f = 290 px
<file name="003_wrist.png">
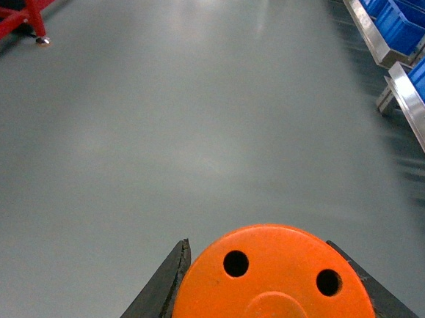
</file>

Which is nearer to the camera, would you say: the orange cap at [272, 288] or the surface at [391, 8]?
orange cap at [272, 288]

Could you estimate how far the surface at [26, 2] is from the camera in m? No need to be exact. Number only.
1.7

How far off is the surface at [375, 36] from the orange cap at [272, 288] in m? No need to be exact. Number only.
2.2

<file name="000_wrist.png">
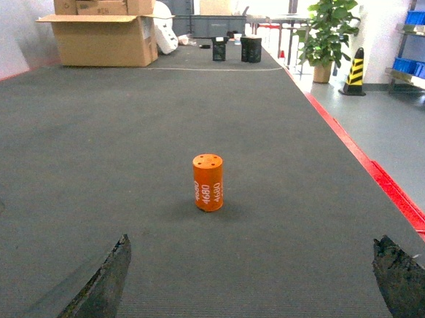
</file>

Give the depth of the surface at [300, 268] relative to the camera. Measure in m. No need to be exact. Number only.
0.3

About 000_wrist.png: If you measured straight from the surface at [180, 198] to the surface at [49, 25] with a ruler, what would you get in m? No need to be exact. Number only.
1.7

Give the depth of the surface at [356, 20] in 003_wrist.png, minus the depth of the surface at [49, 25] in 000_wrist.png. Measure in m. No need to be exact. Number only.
0.5

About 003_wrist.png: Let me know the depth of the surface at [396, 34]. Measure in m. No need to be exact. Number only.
1.7

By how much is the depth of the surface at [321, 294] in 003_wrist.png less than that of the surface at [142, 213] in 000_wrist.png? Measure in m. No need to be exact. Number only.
0.4

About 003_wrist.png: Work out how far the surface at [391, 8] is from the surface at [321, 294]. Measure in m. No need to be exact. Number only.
2.3

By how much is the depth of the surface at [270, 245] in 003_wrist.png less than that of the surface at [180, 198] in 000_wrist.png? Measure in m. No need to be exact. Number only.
0.4

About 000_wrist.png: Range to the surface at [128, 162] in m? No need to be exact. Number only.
0.6

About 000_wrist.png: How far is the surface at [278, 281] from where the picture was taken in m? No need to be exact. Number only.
0.3

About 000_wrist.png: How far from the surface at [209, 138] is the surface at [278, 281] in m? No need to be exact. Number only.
0.4

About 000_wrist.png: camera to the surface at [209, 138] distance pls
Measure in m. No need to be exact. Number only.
0.7

